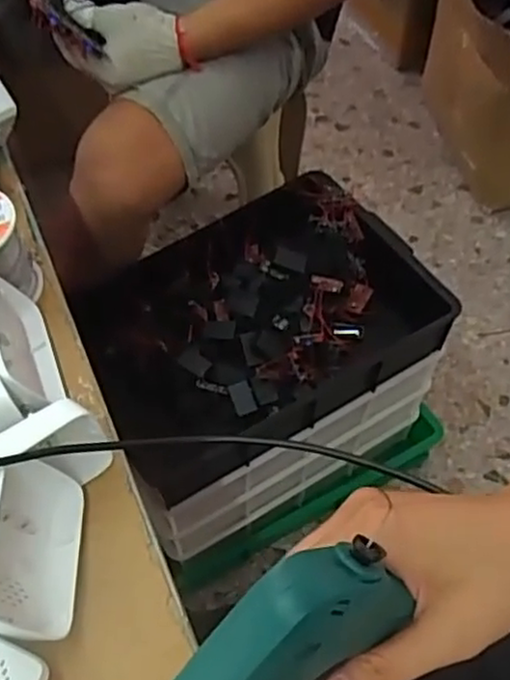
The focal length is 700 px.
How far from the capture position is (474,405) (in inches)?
51.52

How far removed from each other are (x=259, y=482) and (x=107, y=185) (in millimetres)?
455

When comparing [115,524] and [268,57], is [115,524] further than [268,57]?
No

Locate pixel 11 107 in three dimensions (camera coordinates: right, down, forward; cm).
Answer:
(-18.3, -16.6, 55.1)

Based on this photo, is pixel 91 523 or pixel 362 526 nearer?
pixel 362 526

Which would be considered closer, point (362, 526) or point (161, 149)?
point (362, 526)

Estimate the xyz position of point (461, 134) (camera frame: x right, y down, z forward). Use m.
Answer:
(0.411, -0.396, 1.565)

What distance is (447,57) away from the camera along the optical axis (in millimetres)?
1539

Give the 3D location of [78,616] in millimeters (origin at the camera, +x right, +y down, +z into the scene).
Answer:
(-98, 153, 359)

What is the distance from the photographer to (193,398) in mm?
967

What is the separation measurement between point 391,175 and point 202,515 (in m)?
0.98

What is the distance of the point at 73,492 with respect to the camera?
39.4 centimetres

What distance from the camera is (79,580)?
374 millimetres

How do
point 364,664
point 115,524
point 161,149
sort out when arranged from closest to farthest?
point 364,664, point 115,524, point 161,149

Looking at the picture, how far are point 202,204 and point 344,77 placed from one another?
20.20 inches

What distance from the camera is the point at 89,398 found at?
1.453ft

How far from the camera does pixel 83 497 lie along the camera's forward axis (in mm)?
395

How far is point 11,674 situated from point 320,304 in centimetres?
78.2

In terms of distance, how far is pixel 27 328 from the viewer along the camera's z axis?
0.47 meters

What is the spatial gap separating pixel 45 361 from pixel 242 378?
0.55m

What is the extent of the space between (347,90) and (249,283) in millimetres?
969

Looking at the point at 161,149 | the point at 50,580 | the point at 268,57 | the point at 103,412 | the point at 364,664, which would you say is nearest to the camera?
the point at 364,664

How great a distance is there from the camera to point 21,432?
1.217 feet
